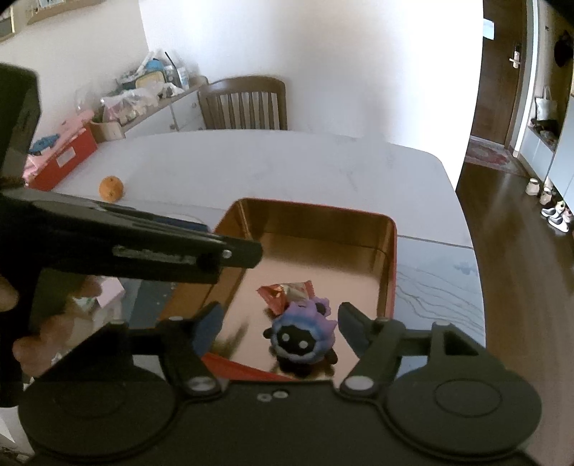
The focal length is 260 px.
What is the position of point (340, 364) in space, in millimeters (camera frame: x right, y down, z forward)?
(54, 107, 218)

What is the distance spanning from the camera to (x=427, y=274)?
10.77 inches

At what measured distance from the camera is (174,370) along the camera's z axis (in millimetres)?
62

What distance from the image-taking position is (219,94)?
110.3 cm

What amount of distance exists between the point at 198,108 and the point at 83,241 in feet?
4.246

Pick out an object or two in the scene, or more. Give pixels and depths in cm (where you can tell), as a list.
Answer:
- purple toy [301, 337]: 19.2 cm
- orange [111, 188]: 44.1 cm
- tin [389, 251]
- white table [251, 161]: 49.0 cm
- wooden chair [244, 104]: 113.5 cm
- red snack packet [287, 294]: 24.8 cm

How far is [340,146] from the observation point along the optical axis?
49.8 centimetres

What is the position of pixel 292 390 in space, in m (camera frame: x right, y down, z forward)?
(0.003, 0.034, 0.056)

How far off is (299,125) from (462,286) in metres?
1.126

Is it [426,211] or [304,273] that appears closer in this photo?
[304,273]

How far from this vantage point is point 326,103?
1.070m

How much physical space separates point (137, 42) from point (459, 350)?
1.628 m

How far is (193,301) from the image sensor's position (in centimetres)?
24.8

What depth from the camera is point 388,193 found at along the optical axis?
0.384 m

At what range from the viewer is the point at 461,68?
2.359 feet

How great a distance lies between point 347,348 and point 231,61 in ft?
4.218

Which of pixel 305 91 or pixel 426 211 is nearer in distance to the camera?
pixel 426 211

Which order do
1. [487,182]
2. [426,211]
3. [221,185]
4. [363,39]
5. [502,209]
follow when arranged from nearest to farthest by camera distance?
[426,211]
[221,185]
[363,39]
[502,209]
[487,182]
